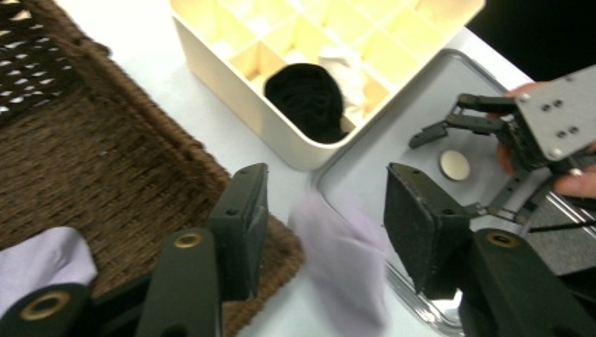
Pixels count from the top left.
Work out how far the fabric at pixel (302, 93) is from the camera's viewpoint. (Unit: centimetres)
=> 24.7 cm
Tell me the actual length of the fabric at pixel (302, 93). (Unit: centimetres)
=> 7.2 cm
